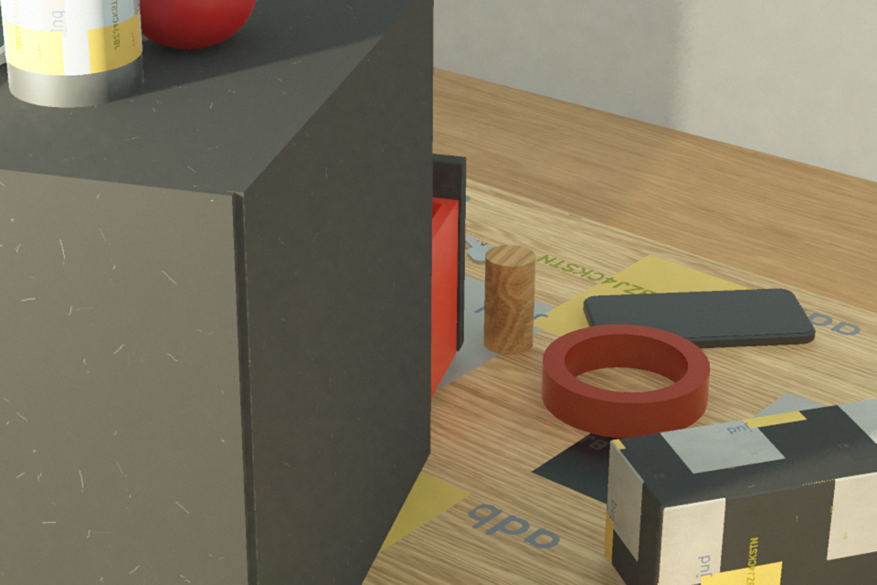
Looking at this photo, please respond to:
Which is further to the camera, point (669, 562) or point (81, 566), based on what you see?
point (669, 562)

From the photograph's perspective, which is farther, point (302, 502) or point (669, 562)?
point (669, 562)

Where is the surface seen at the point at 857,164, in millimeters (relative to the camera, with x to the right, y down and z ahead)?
(838, -257, 4003)

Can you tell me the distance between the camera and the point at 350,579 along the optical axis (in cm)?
103.0

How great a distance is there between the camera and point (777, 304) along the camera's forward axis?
1338mm

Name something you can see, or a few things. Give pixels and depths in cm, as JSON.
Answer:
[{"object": "cylinder", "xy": [509, 299], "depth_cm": 127.1}]

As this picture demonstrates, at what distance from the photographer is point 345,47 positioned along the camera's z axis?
953 mm

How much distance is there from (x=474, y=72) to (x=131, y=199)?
373.9cm

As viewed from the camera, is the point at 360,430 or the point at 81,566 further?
the point at 360,430

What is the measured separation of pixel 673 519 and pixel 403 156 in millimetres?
231

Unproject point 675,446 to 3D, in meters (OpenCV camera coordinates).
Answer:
(0.124, 0.080, 1.045)

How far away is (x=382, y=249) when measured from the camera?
1.014 meters

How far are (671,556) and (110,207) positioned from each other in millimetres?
358

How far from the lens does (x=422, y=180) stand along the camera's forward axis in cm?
107.8

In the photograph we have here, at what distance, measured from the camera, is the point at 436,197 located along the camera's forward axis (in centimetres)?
123.0

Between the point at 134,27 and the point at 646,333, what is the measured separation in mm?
484

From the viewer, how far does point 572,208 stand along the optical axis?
3859mm

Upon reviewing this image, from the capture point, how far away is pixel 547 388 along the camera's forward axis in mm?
1219
